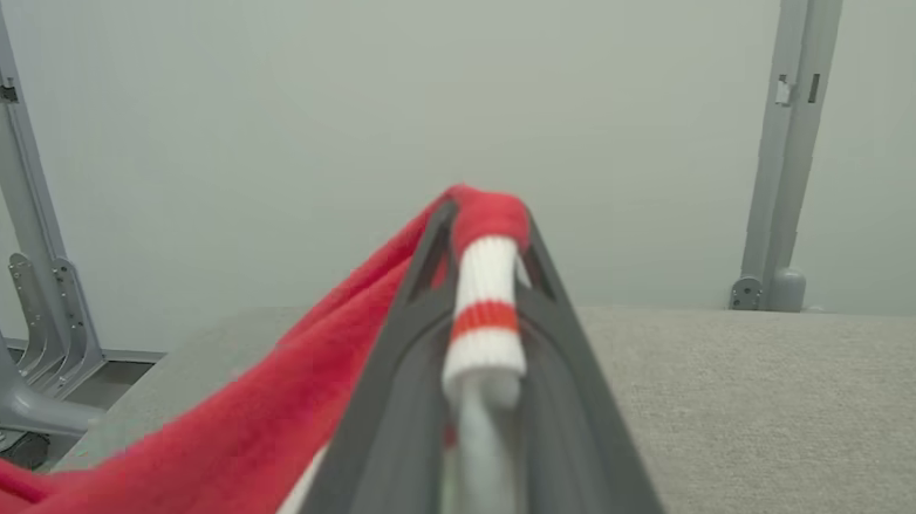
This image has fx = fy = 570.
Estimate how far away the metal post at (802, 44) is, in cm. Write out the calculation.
True span ≈ 6.9 cm
Endpoints: (775, 40), (833, 49)
Span in pixels = √((833 − 775)² + (49 − 40)²) = 59 px
Distance = focal length × true span / span in pixels = 570 × 6.9 / 59 = 66.7 cm
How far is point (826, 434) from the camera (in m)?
0.316
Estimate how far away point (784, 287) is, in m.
0.747
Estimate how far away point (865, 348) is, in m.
0.401
